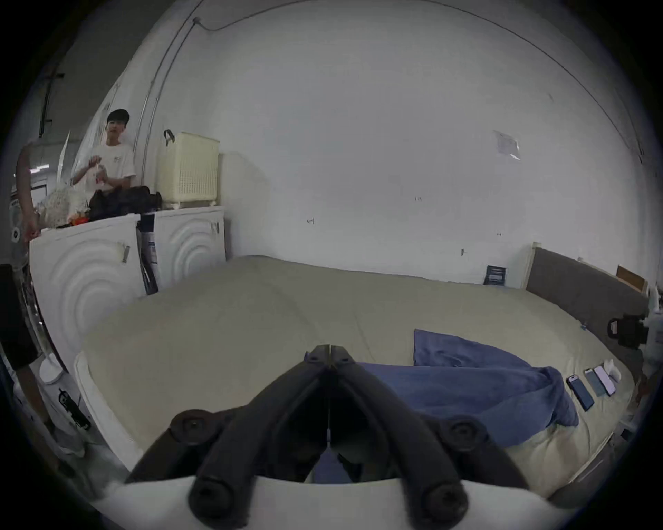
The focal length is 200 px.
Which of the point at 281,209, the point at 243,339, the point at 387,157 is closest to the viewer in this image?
the point at 243,339

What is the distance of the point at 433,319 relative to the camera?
0.62 m

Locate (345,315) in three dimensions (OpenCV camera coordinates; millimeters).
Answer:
(45, 162, 626)

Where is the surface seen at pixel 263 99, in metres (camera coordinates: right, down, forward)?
(-0.483, -1.186, 1.006)

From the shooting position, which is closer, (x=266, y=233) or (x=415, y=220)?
(x=415, y=220)

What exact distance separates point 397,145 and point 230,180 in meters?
1.15

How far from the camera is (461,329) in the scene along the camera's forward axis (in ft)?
1.79

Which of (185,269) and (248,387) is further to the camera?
(185,269)

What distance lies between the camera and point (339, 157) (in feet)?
3.46

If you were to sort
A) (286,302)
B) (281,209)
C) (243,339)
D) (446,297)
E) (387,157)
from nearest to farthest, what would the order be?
(243,339) < (286,302) < (446,297) < (387,157) < (281,209)

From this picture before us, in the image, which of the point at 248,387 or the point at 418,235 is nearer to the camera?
the point at 248,387

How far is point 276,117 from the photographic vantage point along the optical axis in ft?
3.42

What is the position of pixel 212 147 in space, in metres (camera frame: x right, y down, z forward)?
(-0.822, -0.817, 1.033)

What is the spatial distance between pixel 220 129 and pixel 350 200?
3.872 feet

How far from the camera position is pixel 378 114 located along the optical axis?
934mm

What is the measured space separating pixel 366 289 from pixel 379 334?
0.35 meters

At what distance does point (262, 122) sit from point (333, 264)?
3.620 feet

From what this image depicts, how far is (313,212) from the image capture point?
1173 millimetres

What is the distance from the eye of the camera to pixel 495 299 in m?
0.78

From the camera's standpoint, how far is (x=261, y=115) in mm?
1048

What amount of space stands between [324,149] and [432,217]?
0.76 m

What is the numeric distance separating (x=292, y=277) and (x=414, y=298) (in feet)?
1.87

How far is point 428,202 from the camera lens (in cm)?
102.7
